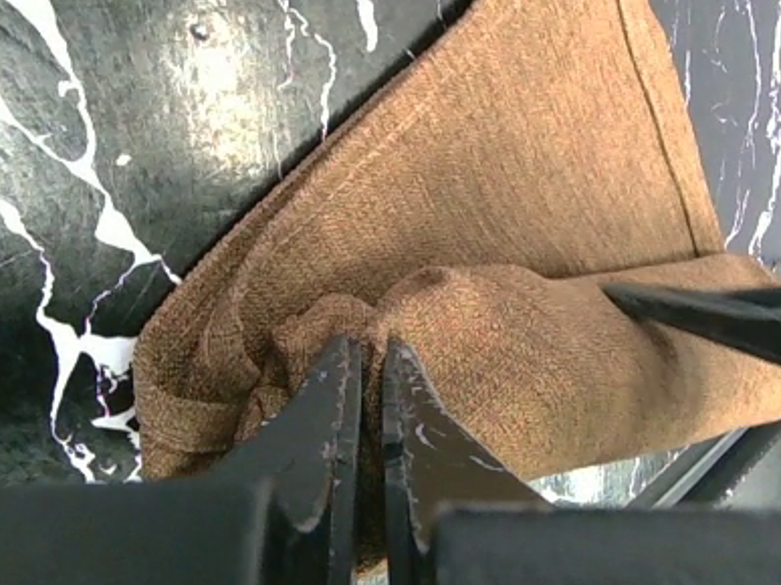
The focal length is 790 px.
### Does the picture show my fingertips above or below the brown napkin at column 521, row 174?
Below

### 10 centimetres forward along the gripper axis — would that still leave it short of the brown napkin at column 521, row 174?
No

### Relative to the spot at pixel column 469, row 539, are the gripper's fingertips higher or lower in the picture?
Higher

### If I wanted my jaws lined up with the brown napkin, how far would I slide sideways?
Right by 3.6 centimetres

